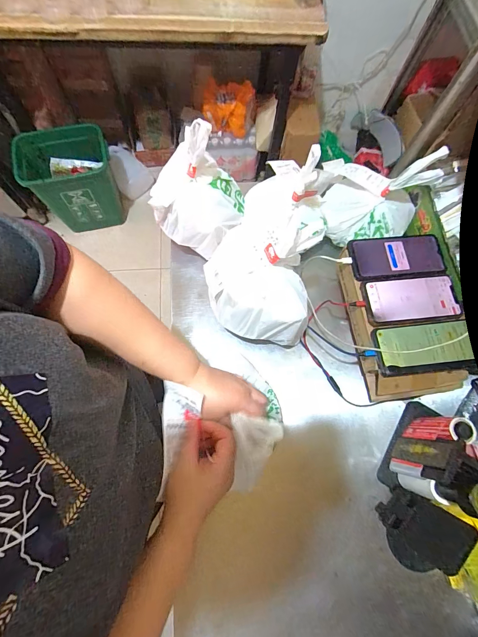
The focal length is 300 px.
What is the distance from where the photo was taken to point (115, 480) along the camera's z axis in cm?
26.2

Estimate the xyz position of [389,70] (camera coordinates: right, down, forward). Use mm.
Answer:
(594, -977, 1193)

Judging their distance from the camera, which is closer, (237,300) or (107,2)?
(237,300)

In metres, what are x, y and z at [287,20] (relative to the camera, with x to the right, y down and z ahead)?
(0.139, -0.862, 0.875)

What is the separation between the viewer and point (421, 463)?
1.372ft

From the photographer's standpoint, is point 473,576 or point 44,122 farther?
point 44,122

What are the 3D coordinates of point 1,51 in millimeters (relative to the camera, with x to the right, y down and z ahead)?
(-852, -957, 1086)

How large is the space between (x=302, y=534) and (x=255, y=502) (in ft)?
0.282

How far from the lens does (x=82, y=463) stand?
0.231 metres

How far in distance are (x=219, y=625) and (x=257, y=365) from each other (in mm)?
382

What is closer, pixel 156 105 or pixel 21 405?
pixel 21 405

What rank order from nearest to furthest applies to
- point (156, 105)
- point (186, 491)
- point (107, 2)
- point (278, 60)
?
point (186, 491) → point (107, 2) → point (278, 60) → point (156, 105)

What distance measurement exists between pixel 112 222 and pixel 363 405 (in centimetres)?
142.4

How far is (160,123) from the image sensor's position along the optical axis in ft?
4.885

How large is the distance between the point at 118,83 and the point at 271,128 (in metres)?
0.743

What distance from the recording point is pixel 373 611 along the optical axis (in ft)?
1.477

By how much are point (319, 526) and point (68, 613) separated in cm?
40.2

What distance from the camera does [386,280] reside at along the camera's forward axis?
0.505 m

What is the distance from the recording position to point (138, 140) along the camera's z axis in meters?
1.561

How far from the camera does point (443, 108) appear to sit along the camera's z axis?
529 mm

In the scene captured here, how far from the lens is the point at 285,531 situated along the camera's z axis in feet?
1.559

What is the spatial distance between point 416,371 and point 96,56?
1708 mm

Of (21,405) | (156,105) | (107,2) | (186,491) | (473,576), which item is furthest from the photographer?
(156,105)
